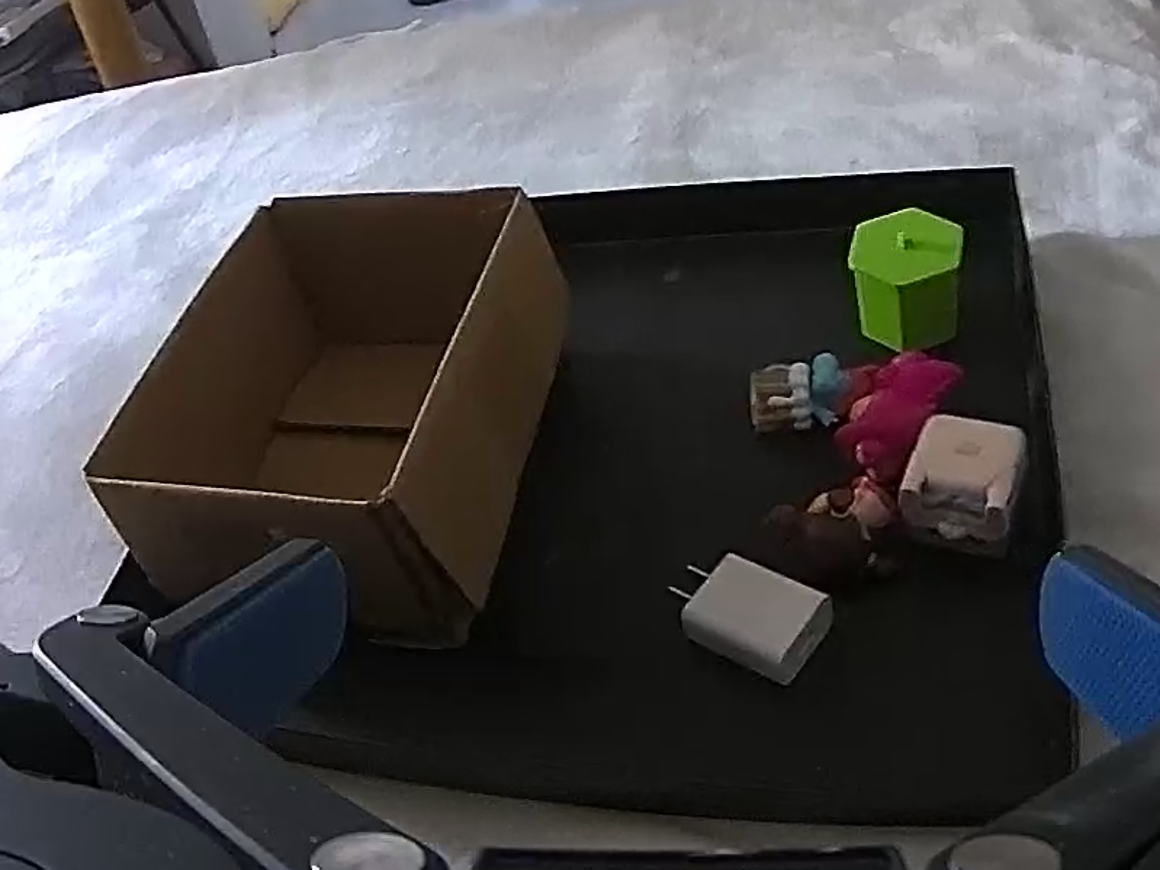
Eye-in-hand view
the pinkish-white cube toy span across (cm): 4
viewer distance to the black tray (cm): 38
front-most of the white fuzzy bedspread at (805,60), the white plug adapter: white plug adapter
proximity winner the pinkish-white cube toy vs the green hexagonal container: pinkish-white cube toy
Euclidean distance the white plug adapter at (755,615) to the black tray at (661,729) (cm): 6
